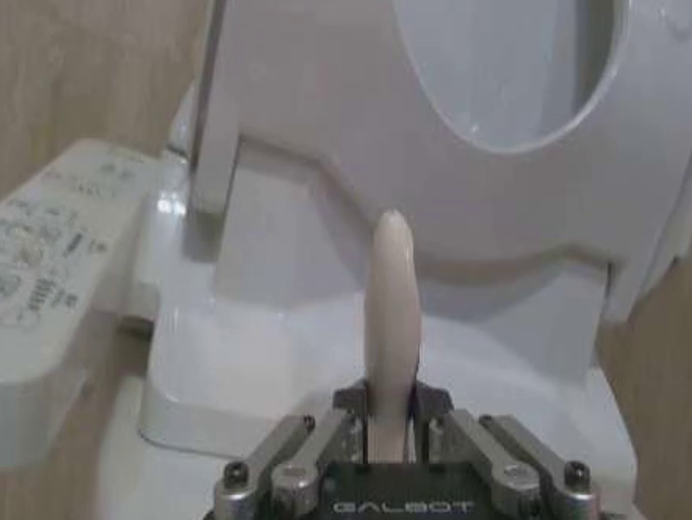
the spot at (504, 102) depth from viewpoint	16.3 in
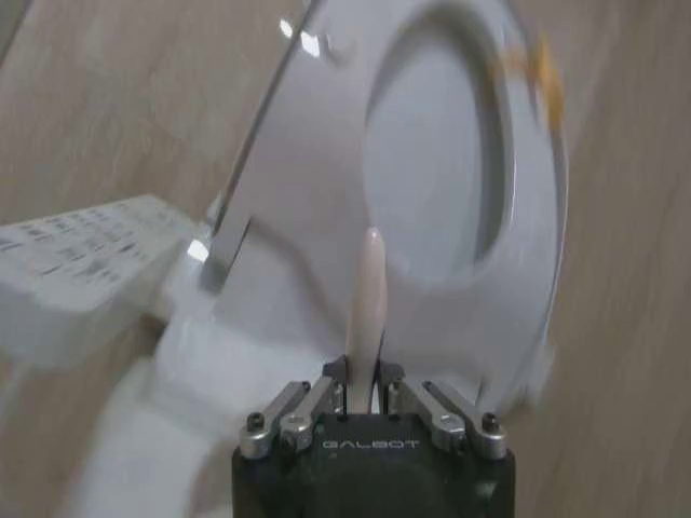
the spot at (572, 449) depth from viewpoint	24.8 in
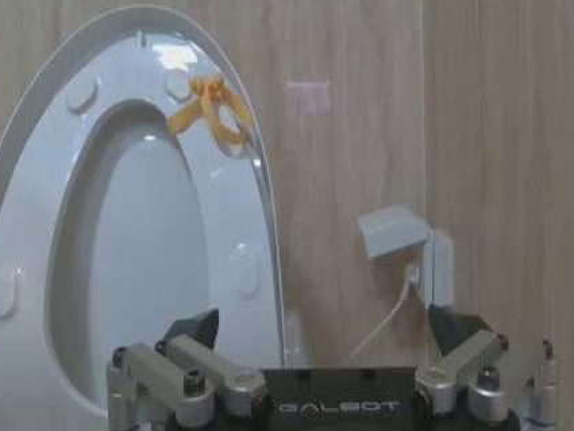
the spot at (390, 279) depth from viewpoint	35.5 in
